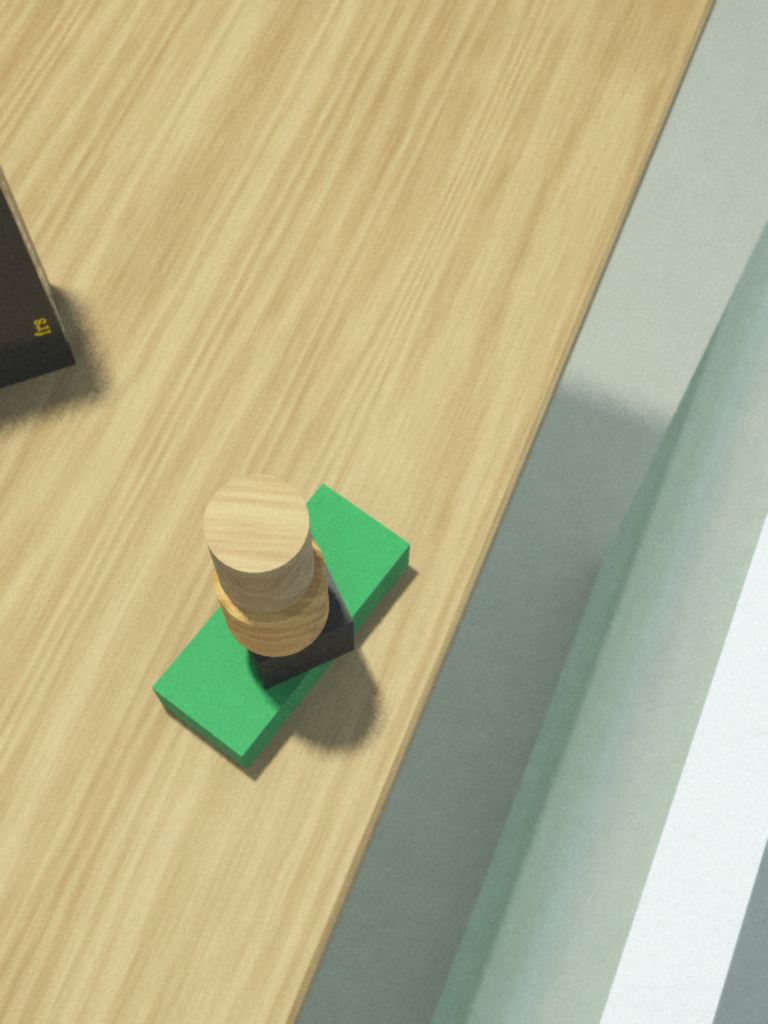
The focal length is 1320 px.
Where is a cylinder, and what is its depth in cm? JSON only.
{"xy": [260, 542], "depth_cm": 32.7}
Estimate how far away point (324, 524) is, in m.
0.430
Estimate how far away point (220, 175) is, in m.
0.505
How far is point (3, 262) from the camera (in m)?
0.406
